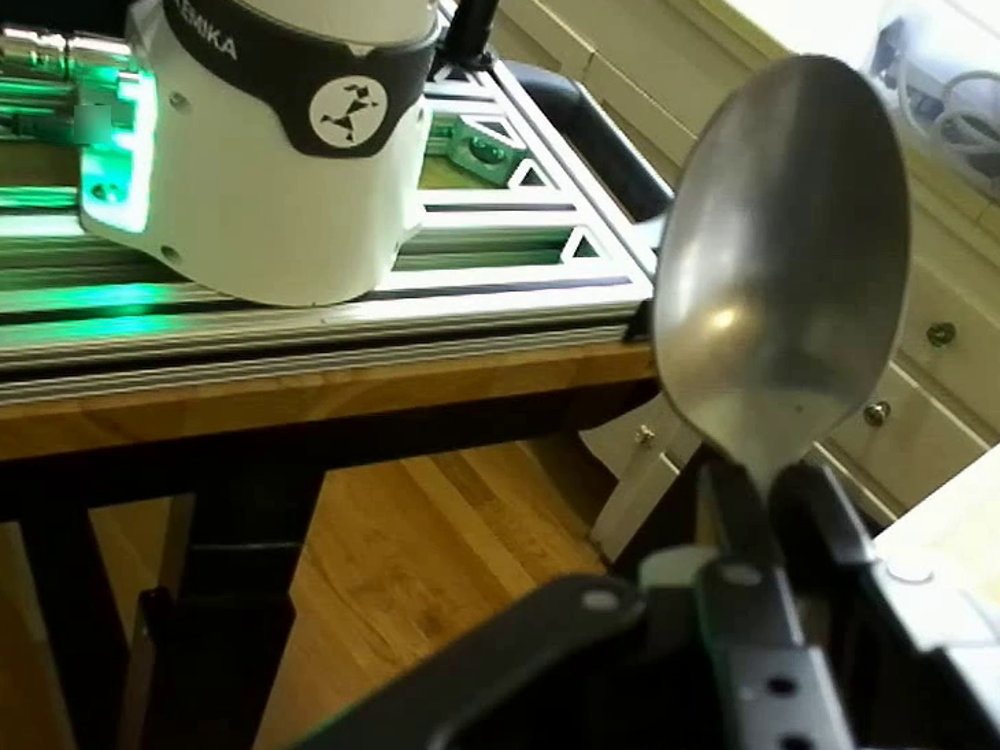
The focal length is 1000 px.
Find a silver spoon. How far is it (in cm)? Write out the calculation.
Pixel: (781, 253)
Endpoints: (664, 242), (906, 296)
Apparent size = √((906 − 664)² + (296 − 242)²) = 248 px
Actual size ≈ 4.1 cm
Depth = focal length × actual size / apparent size = 1000 × 4.1 / 248 = 16.5 cm
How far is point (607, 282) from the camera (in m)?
0.642
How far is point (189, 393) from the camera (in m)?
0.501
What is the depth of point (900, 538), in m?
0.625
